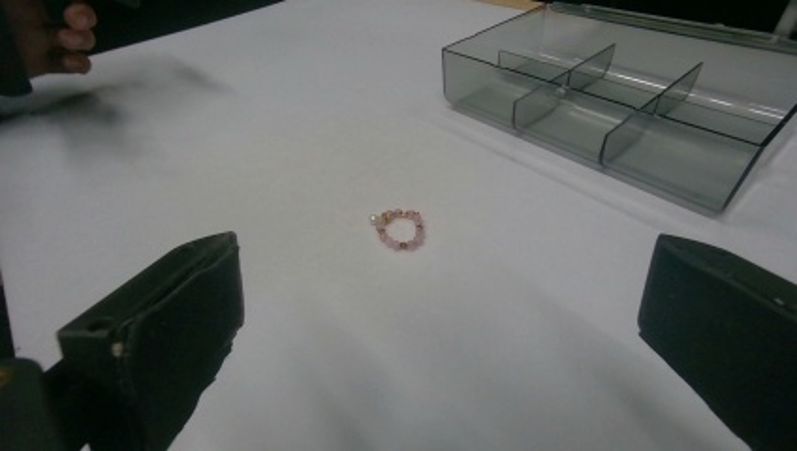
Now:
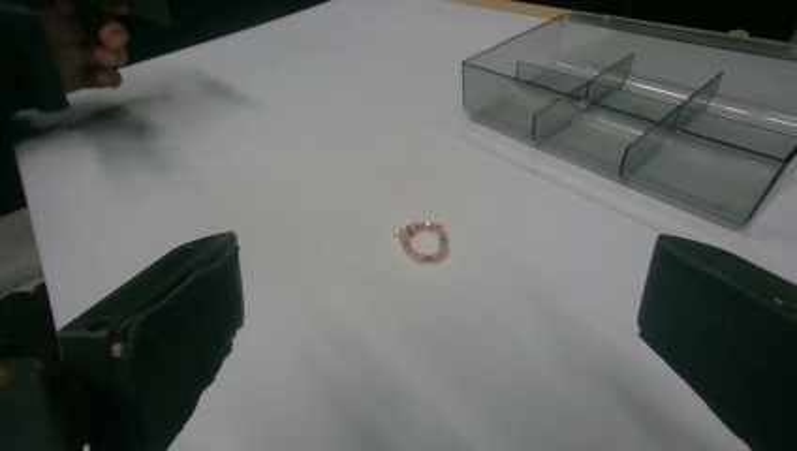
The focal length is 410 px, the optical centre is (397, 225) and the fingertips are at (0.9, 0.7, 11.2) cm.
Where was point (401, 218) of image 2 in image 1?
[377, 206]
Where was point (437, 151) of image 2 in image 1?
[416, 139]
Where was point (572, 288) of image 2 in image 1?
[551, 276]
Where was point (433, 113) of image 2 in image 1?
[413, 102]
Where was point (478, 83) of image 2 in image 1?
[459, 72]
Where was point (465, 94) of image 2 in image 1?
[445, 83]
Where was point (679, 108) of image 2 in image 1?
[659, 96]
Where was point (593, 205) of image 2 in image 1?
[572, 194]
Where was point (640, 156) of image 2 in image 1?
[619, 145]
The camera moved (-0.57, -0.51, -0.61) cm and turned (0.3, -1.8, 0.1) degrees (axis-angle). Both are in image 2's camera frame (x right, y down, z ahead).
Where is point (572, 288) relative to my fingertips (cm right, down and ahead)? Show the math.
In image 1: (551, 276)
Lens distortion: small
Without the rotation = (551, 276) rotated by (-0.3, 1.8, -0.1) degrees = (566, 279)
Shift in y = 279 - 288 = -9 px, too small to triangulate
Depth by eye ~ 18.9 cm
Right of the camera = (x - centre x) * depth / focal length = (572 - 397) * 18.9 / 410 = 8.1 cm
Down from the camera = (y - centre y) * depth / focal length = (288 - 225) * 18.9 / 410 = 2.9 cm
Offset = (right, down, depth) - fingertips = (8.1, 2.9, 18.9) - (0.9, 0.7, 11.2) = (7.2, 2.2, 7.7) cm
Is that point where the fingertips would close? no
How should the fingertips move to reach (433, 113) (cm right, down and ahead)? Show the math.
In image 1: (413, 102)
Lens distortion: small
Without the rotation = (413, 102) rotated by (-0.3, 1.8, -0.1) degrees = (426, 104)
Shift in y = 104 - 113 = -9 px, too small to triangulate
Depth by eye ~ 32.1 cm
Right of the camera = (x - centre x) * depth / focal length = (433 - 397) * 32.1 / 410 = 2.8 cm
Down from the camera = (y - centre y) * depth / focal length = (113 - 225) * 32.1 / 410 = -8.8 cm
Offset = (right, down, depth) - fingertips = (2.8, -8.8, 32.1) - (0.9, 0.7, 11.2) = (1.9, -9.5, 20.9) cm
Is that point where the fingertips would close? no
